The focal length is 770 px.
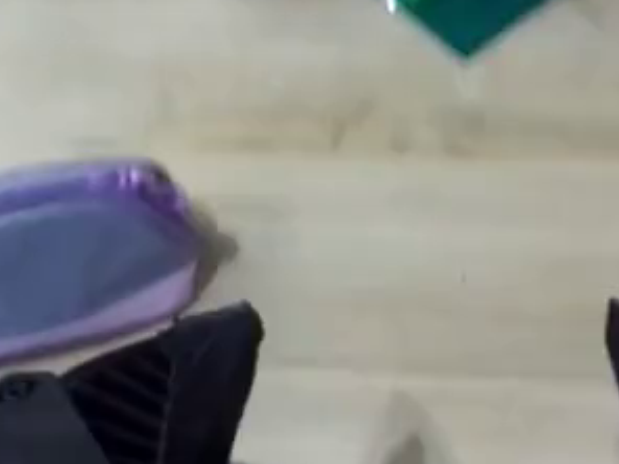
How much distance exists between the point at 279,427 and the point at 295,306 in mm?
67

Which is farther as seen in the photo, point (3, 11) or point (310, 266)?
point (3, 11)

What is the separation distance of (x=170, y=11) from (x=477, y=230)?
0.261m

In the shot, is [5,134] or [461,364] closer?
[461,364]

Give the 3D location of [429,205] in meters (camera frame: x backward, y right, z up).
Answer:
(-0.441, 0.070, 0.015)

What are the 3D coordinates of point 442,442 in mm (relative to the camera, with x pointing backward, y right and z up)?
(-382, 68, -108)

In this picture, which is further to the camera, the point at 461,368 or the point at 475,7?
the point at 475,7

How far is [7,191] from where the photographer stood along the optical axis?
14.51 inches

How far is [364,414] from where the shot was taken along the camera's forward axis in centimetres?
39.6

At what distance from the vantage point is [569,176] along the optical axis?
43.5 centimetres

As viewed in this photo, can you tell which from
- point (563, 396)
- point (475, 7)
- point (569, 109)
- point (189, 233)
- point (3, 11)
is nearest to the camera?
point (563, 396)

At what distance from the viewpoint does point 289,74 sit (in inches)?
19.65

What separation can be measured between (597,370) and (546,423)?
3.9 cm

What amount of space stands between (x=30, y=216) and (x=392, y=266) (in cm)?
18.2

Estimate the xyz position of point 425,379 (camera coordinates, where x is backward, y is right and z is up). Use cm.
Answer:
(-39.7, 6.1, -7.8)

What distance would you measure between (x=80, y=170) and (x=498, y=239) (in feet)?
0.718

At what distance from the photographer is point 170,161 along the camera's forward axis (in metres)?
0.482

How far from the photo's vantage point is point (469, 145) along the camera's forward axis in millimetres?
455

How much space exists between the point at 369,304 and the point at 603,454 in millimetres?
146

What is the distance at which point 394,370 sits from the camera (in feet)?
1.320

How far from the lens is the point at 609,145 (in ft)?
1.443

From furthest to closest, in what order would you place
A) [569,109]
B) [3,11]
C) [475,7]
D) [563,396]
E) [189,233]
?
[3,11]
[475,7]
[569,109]
[189,233]
[563,396]

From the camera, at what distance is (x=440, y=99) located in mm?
473
